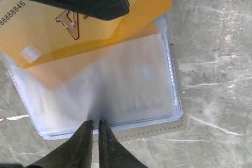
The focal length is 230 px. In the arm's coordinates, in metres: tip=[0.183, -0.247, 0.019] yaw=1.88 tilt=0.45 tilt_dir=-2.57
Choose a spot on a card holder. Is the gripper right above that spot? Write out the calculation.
Card holder: pixel (136, 94)
Going straight down, the gripper lands at: (99, 115)
Gap right in the picture ~ 0.024 m
Gap up in the picture ~ 0.020 m
Picture right, in the arm's axes = (cos(yaw), sin(yaw)) = (cos(1.88), sin(1.88)) = (-0.304, 0.953)
Picture up, in the arm's axes = (-sin(yaw), cos(yaw)) = (-0.953, -0.304)
Move = gap right * picture right + gap up * picture up = 0.024 * (-0.304, 0.953) + 0.020 * (-0.953, -0.304) = (-0.026, 0.017) m
Goal = tip + move = (0.183, -0.247) + (-0.026, 0.017) = (0.157, -0.230) m
Distance to move = sqrt((-0.026)**2 + 0.017**2) = 0.031 m
Lined up (within 0.02 m)? 0.031 >= 0.02, so no
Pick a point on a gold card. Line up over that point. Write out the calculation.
Gold card: pixel (40, 27)
Going straight down, the gripper lands at: (99, 115)
Gap right in the picture ~ -0.029 m
Gap up in the picture ~ 0.062 m
Picture right, in the arm's axes = (cos(yaw), sin(yaw)) = (cos(1.88), sin(1.88)) = (-0.304, 0.953)
Picture up, in the arm's axes = (-sin(yaw), cos(yaw)) = (-0.953, -0.304)
Move = gap right * picture right + gap up * picture up = -0.029 * (-0.304, 0.953) + 0.062 * (-0.953, -0.304) = (-0.050, -0.046) m
Goal = tip + move = (0.183, -0.247) + (-0.050, -0.046) = (0.133, -0.293) m
Distance to move = sqrt((-0.050)**2 + (-0.046)**2) = 0.068 m
Lined up to begin with (within 0.02 m)? 0.068 >= 0.02, so no
